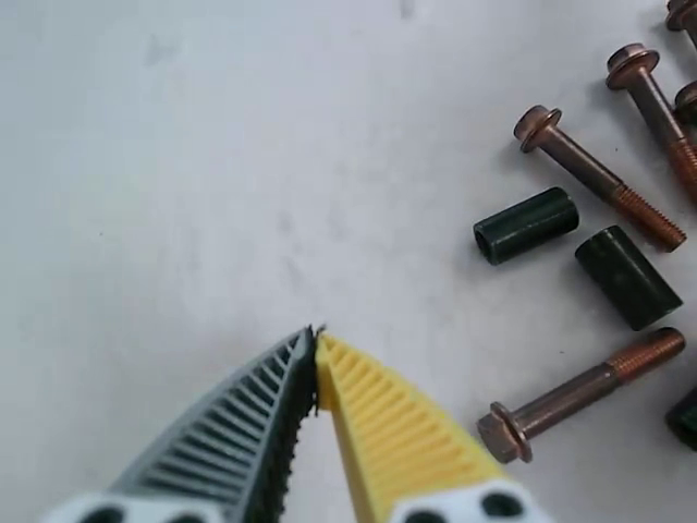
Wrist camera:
Say how far the spot at pixel <643, 28> is from the bolt near <576, 392>. -> Roughly 0.177 meters
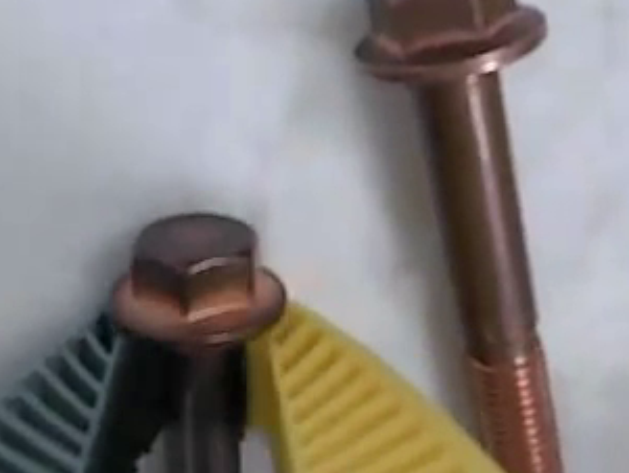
Say how far the copper bolt near <195, 285> is from the spot at pixel <536, 3>. -> Roughly 0.057 meters
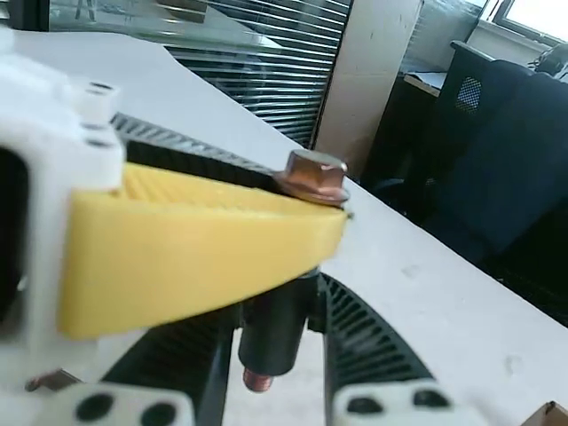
Say how far the spot at pixel <164, 340> is from the black sleeve near <275, 328>. -> Roughly 0.037 meters
